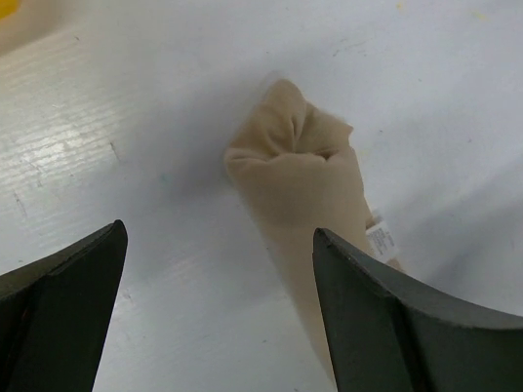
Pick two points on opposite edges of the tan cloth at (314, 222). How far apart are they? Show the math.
Actual size: about 7.6 cm
Edges: (268, 245), (364, 198)
Size in pixels = sqrt((364 - 268)^2 + (245 - 198)^2) = 107 px
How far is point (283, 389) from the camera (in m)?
0.286
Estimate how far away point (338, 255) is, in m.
0.116
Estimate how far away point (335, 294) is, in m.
0.119
